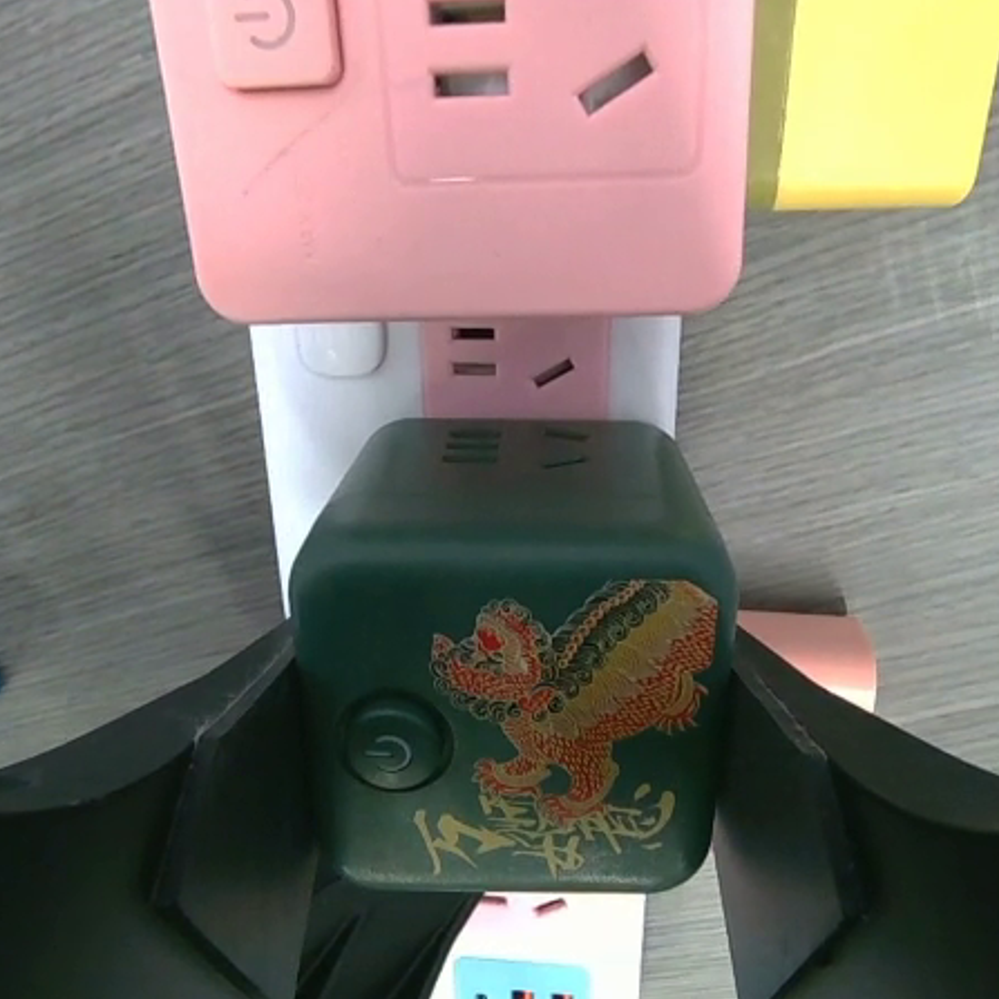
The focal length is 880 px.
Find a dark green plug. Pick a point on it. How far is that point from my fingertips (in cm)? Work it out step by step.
Where the fingertips would meet: at (518, 630), depth ≈ 14.9 cm
Dark green plug: at (515, 586), depth ≈ 10.5 cm
Forward = object depth - fingertip depth = 10.5 - 14.9 = -4.4 cm
Right of the fingertips ≈ 0.0 cm
Down from the fingertips ≈ -1.1 cm
Total distance = sqrt(forward^2 + right^2 + down^2) = sqrt((-4.4)^2 + 0.0^2 + (-1.1)^2) = 4.5 cm
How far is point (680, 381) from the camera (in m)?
0.183
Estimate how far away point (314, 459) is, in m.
0.169
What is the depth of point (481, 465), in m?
0.127
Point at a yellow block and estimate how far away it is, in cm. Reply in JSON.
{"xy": [872, 77], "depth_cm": 13.3}
